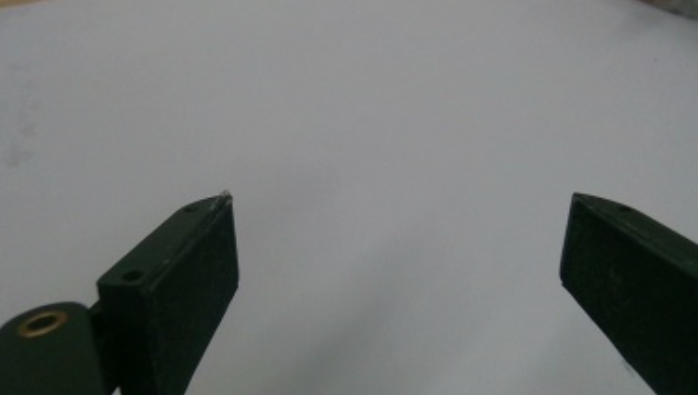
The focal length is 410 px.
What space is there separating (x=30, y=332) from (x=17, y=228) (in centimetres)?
15.6

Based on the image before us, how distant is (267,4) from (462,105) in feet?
0.62

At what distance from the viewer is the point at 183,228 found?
0.264ft

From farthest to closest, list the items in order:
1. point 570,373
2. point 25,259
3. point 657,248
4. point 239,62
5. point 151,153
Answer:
point 239,62 > point 151,153 > point 25,259 > point 570,373 > point 657,248

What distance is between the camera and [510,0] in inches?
14.56

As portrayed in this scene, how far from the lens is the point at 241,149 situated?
221 mm

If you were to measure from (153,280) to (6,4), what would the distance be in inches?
14.77

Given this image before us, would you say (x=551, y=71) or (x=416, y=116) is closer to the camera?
(x=416, y=116)

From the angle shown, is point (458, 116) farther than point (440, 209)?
Yes

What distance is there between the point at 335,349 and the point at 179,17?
28.3 cm

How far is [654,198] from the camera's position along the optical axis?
0.21m

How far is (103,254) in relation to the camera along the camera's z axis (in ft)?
0.57

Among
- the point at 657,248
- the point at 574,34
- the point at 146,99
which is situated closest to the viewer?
the point at 657,248

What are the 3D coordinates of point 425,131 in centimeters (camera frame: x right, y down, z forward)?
(4.5, -3.9, 23.9)

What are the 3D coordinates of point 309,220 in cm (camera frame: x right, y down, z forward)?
(-1.8, 1.1, 19.2)

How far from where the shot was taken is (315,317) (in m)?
0.16

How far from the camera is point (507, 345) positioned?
15.7cm

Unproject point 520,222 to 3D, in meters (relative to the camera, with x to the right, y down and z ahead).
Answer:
(0.084, 0.012, 0.197)

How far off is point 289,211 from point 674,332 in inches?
6.04

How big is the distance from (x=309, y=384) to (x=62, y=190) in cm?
15.1

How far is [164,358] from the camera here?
0.220ft

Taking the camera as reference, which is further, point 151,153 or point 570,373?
point 151,153

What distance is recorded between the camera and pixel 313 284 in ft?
0.56
